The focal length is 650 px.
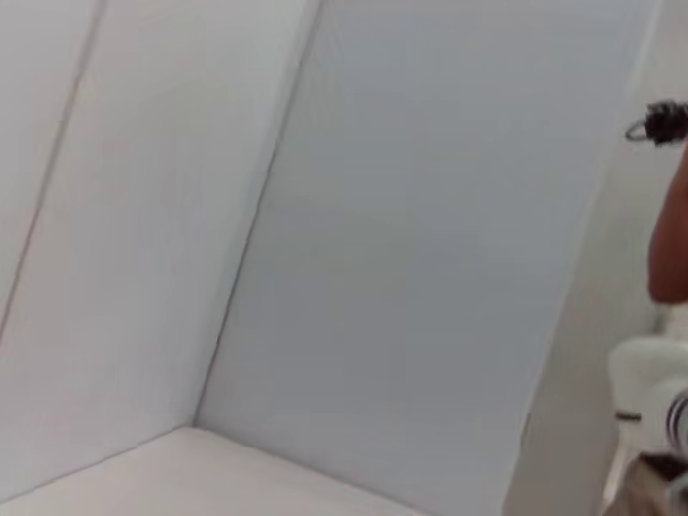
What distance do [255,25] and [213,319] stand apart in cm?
33.9

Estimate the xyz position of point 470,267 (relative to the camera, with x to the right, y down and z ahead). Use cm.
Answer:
(15.0, 0.7, 73.8)

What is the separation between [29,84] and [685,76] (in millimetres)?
1313

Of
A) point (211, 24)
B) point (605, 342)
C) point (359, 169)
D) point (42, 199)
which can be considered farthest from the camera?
point (605, 342)

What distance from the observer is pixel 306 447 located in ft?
2.622

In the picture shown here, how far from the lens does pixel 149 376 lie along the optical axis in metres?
0.700

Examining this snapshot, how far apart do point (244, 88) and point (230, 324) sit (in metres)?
0.287

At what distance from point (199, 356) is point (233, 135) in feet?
0.883

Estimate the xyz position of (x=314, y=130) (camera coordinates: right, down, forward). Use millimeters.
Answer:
(-27, -155, 777)

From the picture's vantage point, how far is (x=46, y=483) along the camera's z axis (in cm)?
58.6

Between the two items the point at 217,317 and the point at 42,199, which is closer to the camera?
the point at 42,199

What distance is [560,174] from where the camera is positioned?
2.346 ft

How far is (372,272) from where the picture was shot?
0.764 meters

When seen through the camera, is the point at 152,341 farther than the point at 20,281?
Yes

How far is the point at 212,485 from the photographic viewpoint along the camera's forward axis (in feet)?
2.257

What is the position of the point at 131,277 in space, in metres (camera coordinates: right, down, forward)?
(-0.190, 0.016, 0.609)

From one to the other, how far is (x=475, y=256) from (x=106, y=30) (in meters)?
0.443

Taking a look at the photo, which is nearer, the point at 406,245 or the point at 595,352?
the point at 406,245

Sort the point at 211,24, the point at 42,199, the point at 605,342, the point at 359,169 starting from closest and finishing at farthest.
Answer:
1. the point at 42,199
2. the point at 211,24
3. the point at 359,169
4. the point at 605,342

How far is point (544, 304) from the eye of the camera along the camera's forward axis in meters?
0.722

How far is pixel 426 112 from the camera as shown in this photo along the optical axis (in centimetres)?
74.7

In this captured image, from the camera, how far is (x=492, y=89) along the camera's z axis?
729 mm

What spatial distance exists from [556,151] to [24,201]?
529 mm
